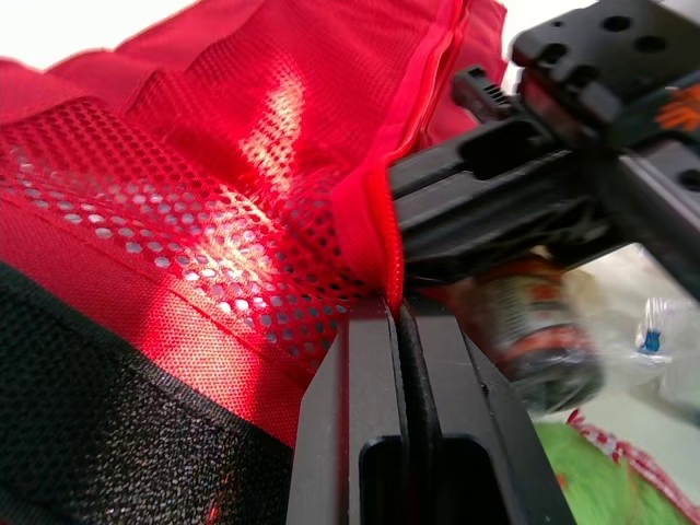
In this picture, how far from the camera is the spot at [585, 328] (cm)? 11.0 cm
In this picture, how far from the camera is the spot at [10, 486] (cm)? 7.3 cm
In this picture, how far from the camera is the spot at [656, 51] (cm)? 9.0 cm
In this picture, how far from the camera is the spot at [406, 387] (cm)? 7.0 cm
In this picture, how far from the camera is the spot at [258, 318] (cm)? 9.7 cm
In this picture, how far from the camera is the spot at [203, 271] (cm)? 10.0 cm
